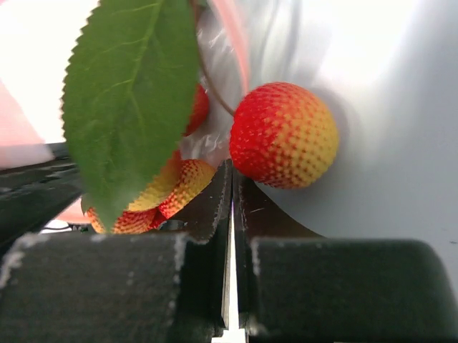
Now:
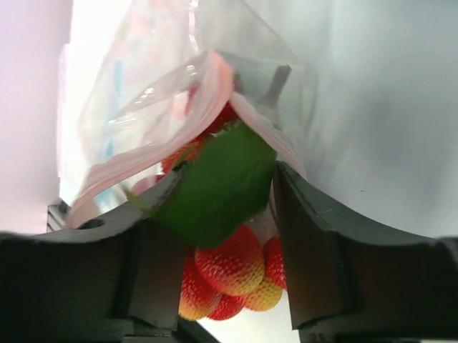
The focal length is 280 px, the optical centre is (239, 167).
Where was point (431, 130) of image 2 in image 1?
out of view
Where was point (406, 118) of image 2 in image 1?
out of view
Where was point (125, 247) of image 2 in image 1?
on the gripper
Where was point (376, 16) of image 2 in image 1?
out of view
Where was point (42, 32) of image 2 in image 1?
out of view
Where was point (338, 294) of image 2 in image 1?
on the gripper
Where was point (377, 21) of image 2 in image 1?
out of view
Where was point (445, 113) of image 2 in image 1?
out of view
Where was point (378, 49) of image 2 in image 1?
out of view
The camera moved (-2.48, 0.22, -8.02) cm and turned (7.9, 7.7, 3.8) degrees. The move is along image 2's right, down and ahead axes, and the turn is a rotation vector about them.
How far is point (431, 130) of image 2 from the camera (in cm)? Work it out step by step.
Same point in image 1: out of view, so can't triangulate
Estimated depth: about 14.3 cm
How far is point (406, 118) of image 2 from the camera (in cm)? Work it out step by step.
Same point in image 1: out of view, so can't triangulate
Estimated depth: about 15.2 cm
